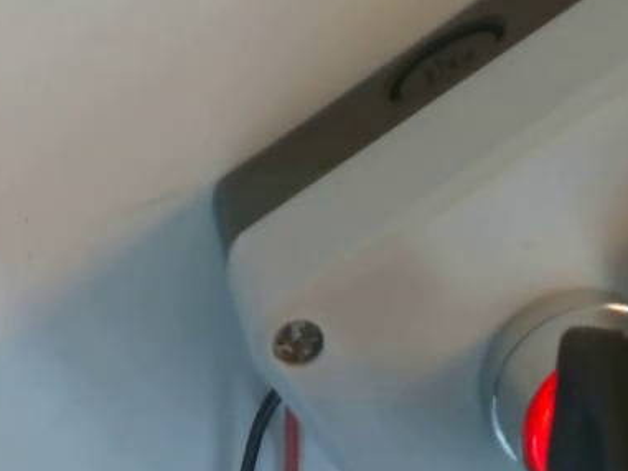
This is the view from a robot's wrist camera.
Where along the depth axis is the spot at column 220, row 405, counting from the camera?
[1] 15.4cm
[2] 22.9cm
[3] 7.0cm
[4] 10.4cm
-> 2
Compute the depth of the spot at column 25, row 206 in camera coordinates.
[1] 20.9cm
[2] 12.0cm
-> 1
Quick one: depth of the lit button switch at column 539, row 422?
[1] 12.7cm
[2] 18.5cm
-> 1
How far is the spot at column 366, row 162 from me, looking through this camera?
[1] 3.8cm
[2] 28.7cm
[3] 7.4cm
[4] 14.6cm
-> 4
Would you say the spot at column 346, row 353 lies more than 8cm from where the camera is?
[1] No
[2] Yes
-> 2
